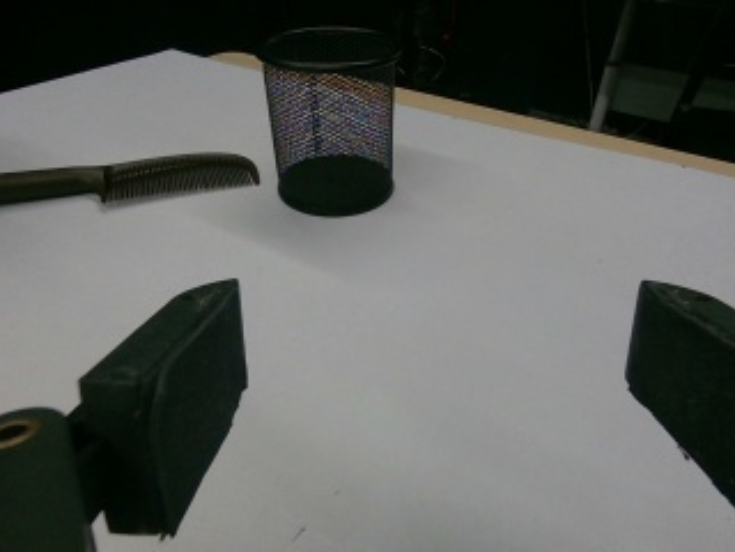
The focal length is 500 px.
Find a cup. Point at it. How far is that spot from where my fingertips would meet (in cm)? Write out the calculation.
Where the fingertips would meet: pixel (431, 304), depth ~ 11.2 cm
Cup: pixel (329, 63), depth ~ 29.8 cm
Forward = object depth - fingertip depth = 29.8 - 11.2 = 18.6 cm
Right of the fingertips ~ -4.6 cm
Down from the fingertips ~ -13.3 cm
Distance = sqrt(forward**2 + right**2 + down**2) = sqrt(18.6**2 + (-4.6)**2 + (-13.3)**2) = 23.3 cm
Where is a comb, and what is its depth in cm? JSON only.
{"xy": [191, 173], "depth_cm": 36.5}
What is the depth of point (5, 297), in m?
0.263
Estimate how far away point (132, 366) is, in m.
0.065
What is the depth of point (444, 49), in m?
2.008
